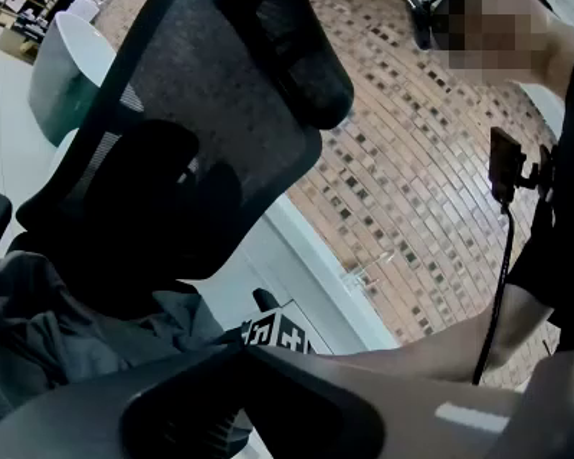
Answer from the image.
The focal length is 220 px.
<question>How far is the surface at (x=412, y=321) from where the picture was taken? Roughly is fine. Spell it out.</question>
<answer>One hundred one centimetres</answer>
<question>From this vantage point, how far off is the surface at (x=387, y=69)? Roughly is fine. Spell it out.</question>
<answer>One hundred four centimetres</answer>
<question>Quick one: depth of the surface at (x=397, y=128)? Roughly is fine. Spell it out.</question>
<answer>One hundred four centimetres</answer>
